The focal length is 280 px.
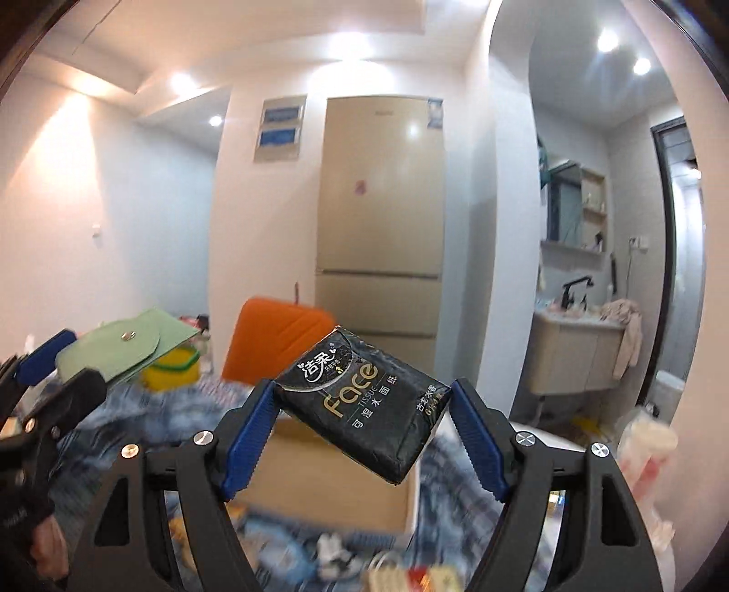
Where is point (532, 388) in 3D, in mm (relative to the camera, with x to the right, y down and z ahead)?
(905, 439, 1261)

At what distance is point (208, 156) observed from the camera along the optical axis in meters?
2.758

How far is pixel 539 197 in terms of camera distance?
1.070 m

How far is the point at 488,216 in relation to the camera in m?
1.224

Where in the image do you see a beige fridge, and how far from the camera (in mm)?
[381, 219], 1094 mm

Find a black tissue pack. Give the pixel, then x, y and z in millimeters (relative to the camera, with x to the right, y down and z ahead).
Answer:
(365, 405), at (0, 38, 104)

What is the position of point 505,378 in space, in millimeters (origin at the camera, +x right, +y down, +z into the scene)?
(698, 354, 1234)

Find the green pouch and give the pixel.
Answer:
(123, 349)

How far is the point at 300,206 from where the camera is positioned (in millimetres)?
1606

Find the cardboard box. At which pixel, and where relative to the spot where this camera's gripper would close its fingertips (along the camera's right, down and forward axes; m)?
(319, 478), offset (-0.064, 0.203, 0.205)

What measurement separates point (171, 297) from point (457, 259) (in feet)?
9.790

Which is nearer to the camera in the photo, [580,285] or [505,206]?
[505,206]

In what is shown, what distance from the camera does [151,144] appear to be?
6.235 ft

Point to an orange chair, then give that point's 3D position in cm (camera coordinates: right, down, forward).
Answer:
(278, 339), at (-21.3, 8.2, 67.0)

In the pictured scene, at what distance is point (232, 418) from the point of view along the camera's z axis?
8.6 cm

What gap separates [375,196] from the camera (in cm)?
108.0

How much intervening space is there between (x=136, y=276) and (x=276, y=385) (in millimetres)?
3051

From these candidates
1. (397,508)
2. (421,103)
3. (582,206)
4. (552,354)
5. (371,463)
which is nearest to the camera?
(371,463)

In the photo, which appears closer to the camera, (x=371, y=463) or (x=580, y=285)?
(x=371, y=463)

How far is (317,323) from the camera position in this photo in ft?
2.046

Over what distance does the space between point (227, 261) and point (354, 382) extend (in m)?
1.873
